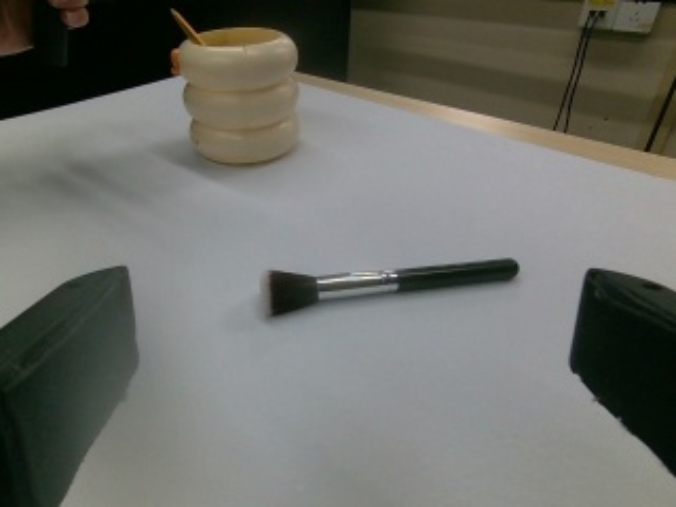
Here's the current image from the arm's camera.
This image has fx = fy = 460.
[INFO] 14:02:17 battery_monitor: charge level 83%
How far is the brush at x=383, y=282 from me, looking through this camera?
Approximately 25.9 centimetres

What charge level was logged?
The logged charge level was 83%.

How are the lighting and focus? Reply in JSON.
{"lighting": "dim indoor", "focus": "slightly soft"}

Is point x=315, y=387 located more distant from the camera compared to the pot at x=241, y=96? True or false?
False

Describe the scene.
A brush with a black handle and silver collar lies on a white tabletop between two dark gripper fingers. Behind it stands a cream, ring-stacked container with a thin stick poking out. A wall with a socket and dark cables is in the background.

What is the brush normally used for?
A brush like this is normally used for applying makeup.

